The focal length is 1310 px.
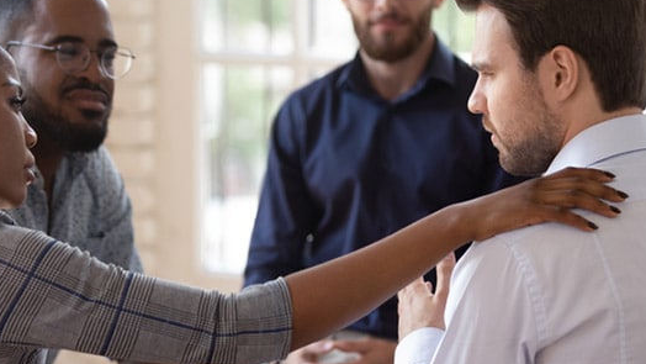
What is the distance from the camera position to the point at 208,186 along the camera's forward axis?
408 centimetres

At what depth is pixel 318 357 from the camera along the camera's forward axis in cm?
256

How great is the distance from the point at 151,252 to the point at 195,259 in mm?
137

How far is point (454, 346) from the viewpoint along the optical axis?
4.68 feet

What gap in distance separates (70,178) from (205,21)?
5.87ft

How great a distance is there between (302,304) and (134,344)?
0.21 meters

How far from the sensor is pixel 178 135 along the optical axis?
157 inches

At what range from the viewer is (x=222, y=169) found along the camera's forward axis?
408 cm

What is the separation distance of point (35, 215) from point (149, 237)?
5.97 feet

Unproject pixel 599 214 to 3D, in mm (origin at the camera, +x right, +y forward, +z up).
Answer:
(299, 1419, -35)

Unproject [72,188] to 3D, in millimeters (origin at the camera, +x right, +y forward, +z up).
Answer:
(-435, 2287, -11)

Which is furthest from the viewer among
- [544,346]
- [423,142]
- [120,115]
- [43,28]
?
[120,115]

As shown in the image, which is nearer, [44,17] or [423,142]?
[44,17]

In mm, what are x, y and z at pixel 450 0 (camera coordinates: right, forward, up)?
(369, 3808, 525)

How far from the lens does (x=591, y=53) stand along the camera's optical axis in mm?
1507

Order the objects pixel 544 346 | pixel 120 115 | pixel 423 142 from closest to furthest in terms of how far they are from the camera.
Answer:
1. pixel 544 346
2. pixel 423 142
3. pixel 120 115

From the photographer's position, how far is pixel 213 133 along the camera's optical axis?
405 centimetres

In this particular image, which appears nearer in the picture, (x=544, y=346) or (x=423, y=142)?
(x=544, y=346)

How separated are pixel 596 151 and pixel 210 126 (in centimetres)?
262

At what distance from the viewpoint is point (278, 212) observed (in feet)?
9.38

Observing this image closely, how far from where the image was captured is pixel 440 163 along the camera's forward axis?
9.10ft

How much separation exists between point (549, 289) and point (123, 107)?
2689mm
